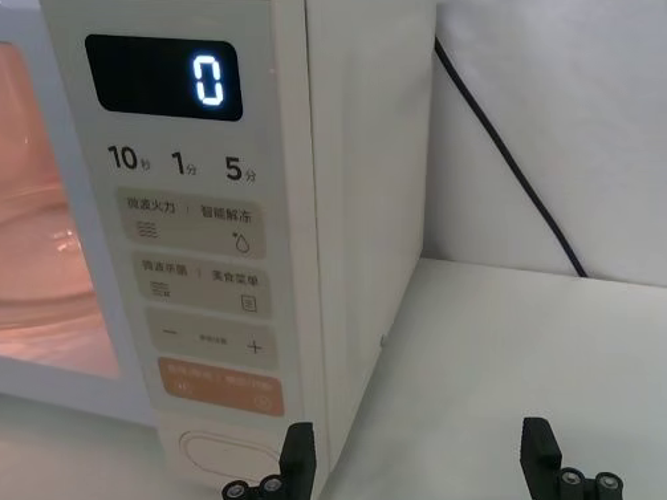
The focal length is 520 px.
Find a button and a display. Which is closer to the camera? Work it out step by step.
Button: at (169, 219), depth: about 19.2 cm
Display: at (145, 74), depth: about 16.6 cm
Compare the depths: 16.6 < 19.2
Closer: display
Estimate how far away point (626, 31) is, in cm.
38.4
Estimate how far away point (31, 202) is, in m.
0.475
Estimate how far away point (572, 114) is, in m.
0.425
